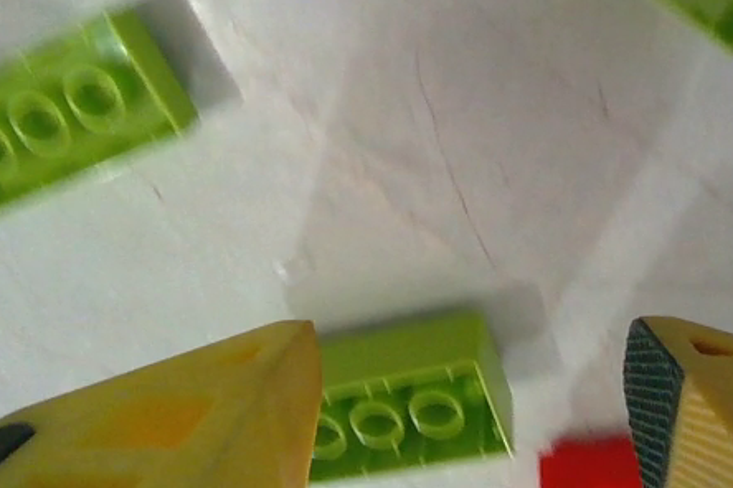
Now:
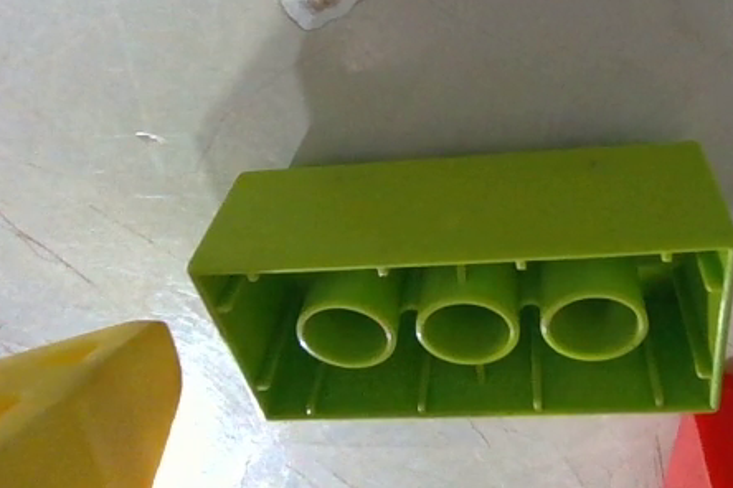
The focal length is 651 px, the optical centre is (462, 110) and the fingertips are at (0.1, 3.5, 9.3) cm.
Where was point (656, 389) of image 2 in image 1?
[478, 448]
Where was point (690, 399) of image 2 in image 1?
[496, 450]
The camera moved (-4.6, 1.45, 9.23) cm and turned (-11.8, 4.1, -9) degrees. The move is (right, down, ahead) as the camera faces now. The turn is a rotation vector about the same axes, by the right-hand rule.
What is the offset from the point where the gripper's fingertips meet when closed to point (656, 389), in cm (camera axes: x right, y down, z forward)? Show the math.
Same point in image 1: (478, 448)
Lens distortion: small
Corrected for the turn = (478, 448) rotated by (11.8, -4.1, 9) degrees = (393, 288)
Disparity in x = 393 - 656 = -263 px
Pixels from centre = 393 - 462 = -69 px
Depth = (focal length × move right - pixels from centre × move ahead) / disparity = (651 × (-4.6) - (-69) × 9.23) / (-263) = (-2994.6 - (-636.87)) / (-263) = -2357.73 / (-263) = 9.0 cm
Right of the camera = (x - centre x) × depth / focal length = (656 - 462) × 9.0 / 651 = 2.7 cm
Down from the camera = (y - centre y) × depth / focal length = (389 - 110) × 9.0 / 651 = 3.9 cm
From the fingertips = (right, down, depth) - fingertips = (2.7, 3.9, 9.0) - (0.1, 3.5, 9.3) = (2.6, 0.4, -0.3) cm
Between the fingers? maybe
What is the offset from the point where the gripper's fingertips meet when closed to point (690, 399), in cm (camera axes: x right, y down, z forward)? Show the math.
Same point in image 1: (496, 450)
Lens distortion: small
Corrected for the turn = (496, 450) rotated by (11.8, -4.1, 9) degrees = (409, 292)
Disparity in x = 409 - 690 = -281 px
Pixels from centre = 409 - 462 = -53 px
Depth = (focal length × move right - pixels from centre × move ahead) / disparity = (651 × (-4.6) - (-53) × 9.23) / (-281) = (-2994.6 - (-489.19)) / (-281) = -2505.41 / (-281) = 8.9 cm
Right of the camera = (x - centre x) × depth / focal length = (690 - 462) × 8.9 / 651 = 3.1 cm
Down from the camera = (y - centre y) × depth / focal length = (399 - 110) × 8.9 / 651 = 4.0 cm
From the fingertips = (right, down, depth) - fingertips = (3.1, 4.0, 8.9) - (0.1, 3.5, 9.3) = (3.0, 0.5, -0.4) cm
Between the fingers? maybe
